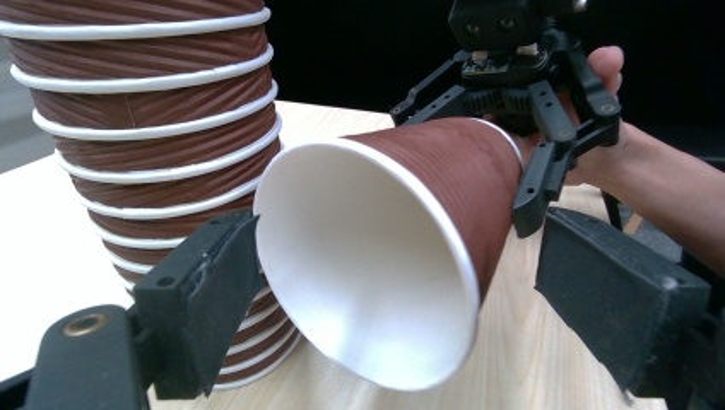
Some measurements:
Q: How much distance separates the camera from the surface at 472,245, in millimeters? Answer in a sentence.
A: The surface at 472,245 is at a depth of 99 mm.
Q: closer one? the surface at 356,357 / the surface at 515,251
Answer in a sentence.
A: In this photo, of the surface at 356,357 and the surface at 515,251, the one closer to the camera is the surface at 356,357.
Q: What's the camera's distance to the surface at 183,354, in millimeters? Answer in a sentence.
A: From the viewpoint of this photo, the surface at 183,354 is 67 mm away.
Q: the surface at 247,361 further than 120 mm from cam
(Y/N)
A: Y.
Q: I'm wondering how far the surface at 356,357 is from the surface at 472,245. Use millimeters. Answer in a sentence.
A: In the real scene, the surface at 472,245 and the surface at 356,357 are separated by 64 mm, point to point.
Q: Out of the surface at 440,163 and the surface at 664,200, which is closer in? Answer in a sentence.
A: Of the surface at 440,163 and the surface at 664,200, the shallower in depth is the surface at 440,163.
